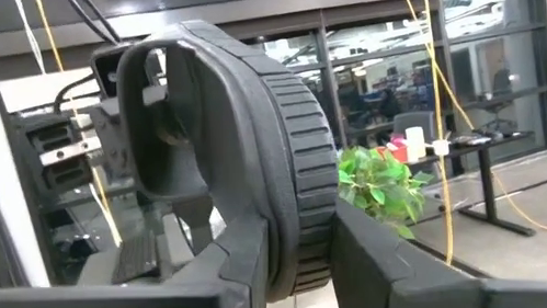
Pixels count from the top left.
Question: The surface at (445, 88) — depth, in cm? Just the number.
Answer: 426.5

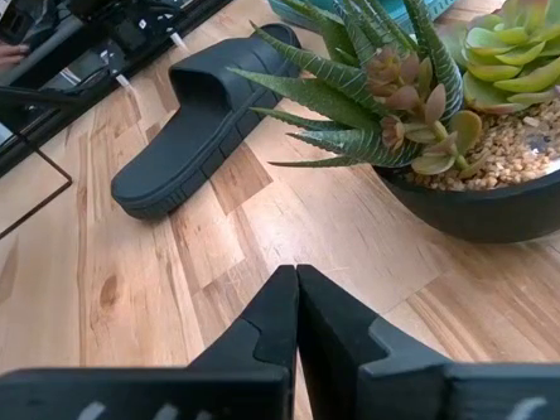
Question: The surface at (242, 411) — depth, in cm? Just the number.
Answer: 3.5

